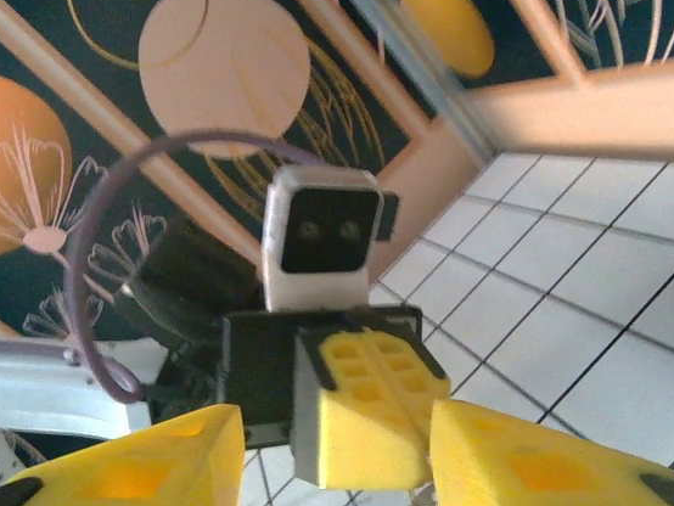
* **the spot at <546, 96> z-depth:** 25.3 in.
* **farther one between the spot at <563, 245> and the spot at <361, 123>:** The spot at <361, 123>.
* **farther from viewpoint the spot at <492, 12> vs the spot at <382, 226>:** The spot at <492, 12>.
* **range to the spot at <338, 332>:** 7.7 in.
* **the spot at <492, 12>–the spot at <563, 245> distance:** 11.9 in.
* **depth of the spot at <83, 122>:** 26.5 in.
